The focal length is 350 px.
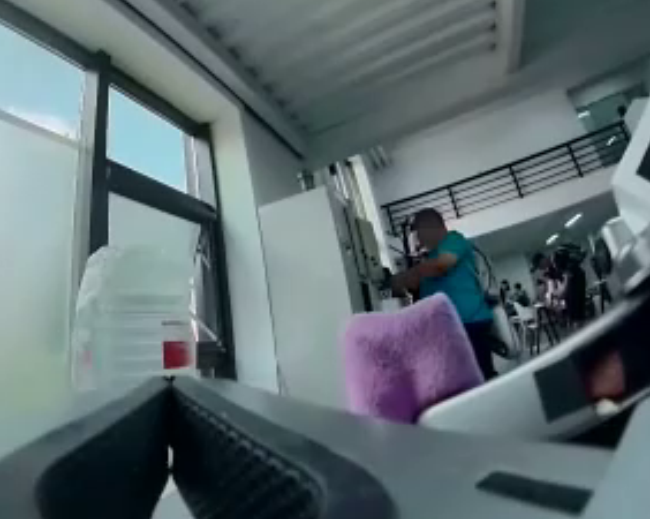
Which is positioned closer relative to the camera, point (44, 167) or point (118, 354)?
point (118, 354)

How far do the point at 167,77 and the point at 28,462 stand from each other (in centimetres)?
205.7

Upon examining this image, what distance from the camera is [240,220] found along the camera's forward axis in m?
1.98

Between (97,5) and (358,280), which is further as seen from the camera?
(358,280)

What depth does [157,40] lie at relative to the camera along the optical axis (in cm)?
138.7

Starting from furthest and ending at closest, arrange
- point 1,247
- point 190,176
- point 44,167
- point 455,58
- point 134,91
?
point 455,58
point 190,176
point 134,91
point 44,167
point 1,247

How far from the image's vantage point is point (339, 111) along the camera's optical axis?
2989 mm

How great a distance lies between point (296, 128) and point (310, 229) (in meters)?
1.53

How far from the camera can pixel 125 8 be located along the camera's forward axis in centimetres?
116.9

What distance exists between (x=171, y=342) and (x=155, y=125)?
5.392ft

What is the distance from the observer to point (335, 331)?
173.7 centimetres

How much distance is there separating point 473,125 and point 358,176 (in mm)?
2223

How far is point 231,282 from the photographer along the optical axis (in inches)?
76.49

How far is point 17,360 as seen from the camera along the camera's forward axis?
80.0cm

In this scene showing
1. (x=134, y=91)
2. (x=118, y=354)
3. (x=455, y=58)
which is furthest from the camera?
(x=455, y=58)

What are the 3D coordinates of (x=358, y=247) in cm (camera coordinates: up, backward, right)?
(6.6, -218.7, 19.6)

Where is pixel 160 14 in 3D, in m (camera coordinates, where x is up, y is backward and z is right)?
(1.222, -1.327, -0.710)

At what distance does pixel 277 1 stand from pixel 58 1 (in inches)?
47.84

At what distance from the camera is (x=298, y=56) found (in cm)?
219.9

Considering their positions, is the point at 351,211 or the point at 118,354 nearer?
the point at 118,354

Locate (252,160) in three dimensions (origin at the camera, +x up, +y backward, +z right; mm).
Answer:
(611, -2091, -420)

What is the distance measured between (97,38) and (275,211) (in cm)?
131.7

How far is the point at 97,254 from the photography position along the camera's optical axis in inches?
24.39
